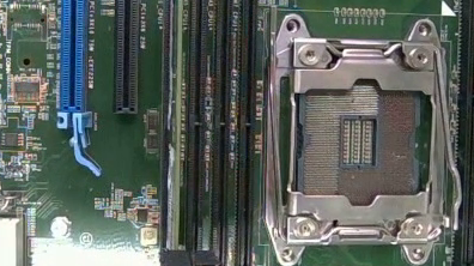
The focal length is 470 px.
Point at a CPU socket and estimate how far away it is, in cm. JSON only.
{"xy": [358, 151], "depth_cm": 19.5}
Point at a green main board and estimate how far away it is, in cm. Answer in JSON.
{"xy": [108, 251], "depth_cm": 19.3}
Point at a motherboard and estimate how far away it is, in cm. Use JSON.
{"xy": [90, 49], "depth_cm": 19.1}
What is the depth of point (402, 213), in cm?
19.4
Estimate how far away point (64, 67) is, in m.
0.184
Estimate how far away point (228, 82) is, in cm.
19.2
